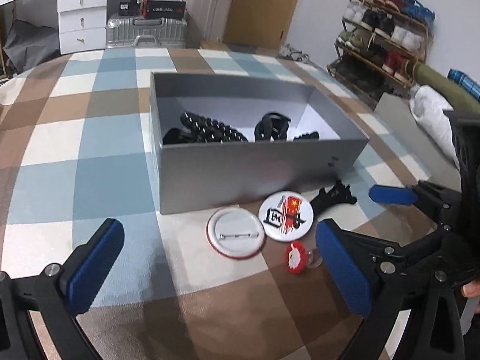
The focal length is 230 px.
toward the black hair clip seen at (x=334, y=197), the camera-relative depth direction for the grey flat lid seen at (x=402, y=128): closer
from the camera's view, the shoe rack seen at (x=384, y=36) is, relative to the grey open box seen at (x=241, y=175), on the right.
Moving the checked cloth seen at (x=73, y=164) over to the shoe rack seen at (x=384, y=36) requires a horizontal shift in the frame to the right.
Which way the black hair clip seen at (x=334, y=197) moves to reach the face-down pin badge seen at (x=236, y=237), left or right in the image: left.
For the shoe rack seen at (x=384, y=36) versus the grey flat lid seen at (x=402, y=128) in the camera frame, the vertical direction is up.
